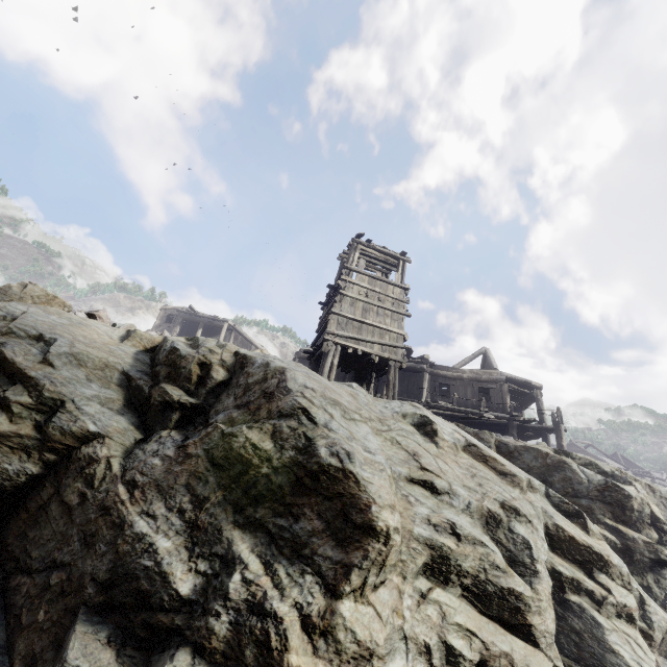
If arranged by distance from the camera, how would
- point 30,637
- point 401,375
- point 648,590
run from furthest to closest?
point 401,375, point 648,590, point 30,637

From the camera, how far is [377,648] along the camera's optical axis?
2.92 metres

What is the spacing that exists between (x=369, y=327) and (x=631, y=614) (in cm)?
1118

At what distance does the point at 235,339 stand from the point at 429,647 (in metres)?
32.6

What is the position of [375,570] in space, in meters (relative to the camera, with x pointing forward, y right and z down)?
(3.25, 0.41, 2.31)

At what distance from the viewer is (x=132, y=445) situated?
4797 mm

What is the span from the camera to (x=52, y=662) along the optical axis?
11.3ft

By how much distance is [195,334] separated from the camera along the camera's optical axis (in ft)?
112

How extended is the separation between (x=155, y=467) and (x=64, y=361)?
8.85 ft

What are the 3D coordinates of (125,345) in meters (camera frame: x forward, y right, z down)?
(6.73, -4.20, 0.24)

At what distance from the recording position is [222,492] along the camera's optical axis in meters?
3.76

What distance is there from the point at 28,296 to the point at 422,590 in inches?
358

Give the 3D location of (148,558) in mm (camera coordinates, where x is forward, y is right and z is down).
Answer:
(3414, -1894, 2299)

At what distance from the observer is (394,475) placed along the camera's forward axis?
4656 mm

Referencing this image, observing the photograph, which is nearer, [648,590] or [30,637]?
[30,637]

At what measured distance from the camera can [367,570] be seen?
3189 mm

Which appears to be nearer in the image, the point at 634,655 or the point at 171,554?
the point at 171,554

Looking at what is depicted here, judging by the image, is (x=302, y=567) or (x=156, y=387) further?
(x=156, y=387)

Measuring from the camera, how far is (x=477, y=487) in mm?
5469

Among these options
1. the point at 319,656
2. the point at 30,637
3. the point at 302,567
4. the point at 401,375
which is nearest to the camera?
the point at 319,656

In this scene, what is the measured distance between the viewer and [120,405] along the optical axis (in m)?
5.32

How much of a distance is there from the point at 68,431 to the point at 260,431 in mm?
2871

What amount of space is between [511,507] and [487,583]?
1.27 m
